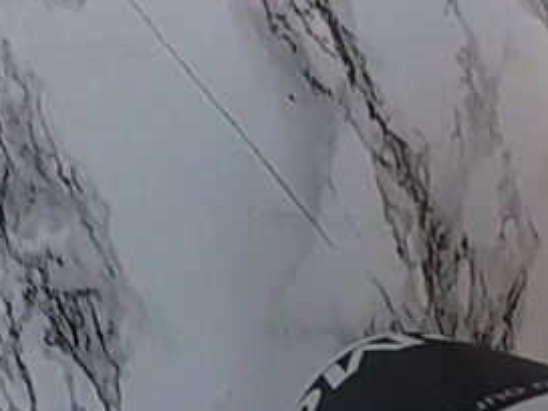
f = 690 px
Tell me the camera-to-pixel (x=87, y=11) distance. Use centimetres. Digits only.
19.8
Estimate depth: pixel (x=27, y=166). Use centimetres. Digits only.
19.2
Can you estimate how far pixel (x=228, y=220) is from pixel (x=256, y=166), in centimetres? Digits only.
1.9
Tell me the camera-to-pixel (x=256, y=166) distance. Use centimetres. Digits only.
21.5
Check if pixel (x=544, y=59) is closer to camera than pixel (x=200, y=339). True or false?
False
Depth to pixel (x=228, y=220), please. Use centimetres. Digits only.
21.2
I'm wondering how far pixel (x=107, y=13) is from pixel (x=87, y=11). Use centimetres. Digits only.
0.6
